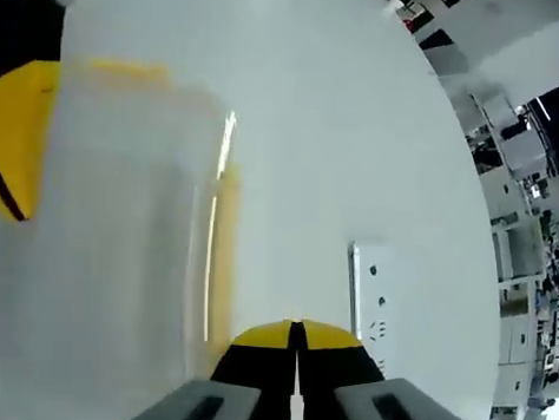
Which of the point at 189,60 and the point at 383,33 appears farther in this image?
the point at 383,33

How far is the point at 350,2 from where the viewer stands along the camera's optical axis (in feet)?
1.819

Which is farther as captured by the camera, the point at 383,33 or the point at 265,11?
the point at 383,33

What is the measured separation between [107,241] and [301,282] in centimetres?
14.7

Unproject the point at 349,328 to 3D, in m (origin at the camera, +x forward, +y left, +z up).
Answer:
(0.201, -0.062, -0.108)

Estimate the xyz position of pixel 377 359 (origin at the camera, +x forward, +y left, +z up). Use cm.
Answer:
(20.5, -9.7, -15.2)

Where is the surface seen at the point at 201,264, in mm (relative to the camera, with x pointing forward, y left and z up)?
(160, 53, -37)

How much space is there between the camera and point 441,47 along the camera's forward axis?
1070mm

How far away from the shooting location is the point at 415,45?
2.581ft

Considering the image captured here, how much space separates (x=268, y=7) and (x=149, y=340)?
0.453 m

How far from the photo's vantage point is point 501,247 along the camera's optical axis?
1.216 meters

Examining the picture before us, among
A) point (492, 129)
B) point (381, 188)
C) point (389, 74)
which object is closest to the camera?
point (381, 188)

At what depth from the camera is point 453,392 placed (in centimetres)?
26.0

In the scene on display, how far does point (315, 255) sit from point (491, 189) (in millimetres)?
2066

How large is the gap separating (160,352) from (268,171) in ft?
0.532

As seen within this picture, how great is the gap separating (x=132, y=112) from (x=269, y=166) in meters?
0.127

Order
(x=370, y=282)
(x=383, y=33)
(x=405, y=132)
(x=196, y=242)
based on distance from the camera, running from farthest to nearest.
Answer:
(x=383, y=33) > (x=405, y=132) > (x=370, y=282) > (x=196, y=242)

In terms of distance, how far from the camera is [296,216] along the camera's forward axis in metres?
0.210

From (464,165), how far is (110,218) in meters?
0.733

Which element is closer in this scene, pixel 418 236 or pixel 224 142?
pixel 224 142

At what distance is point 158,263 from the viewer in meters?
0.146

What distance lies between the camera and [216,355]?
0.474ft

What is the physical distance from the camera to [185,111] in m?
0.188
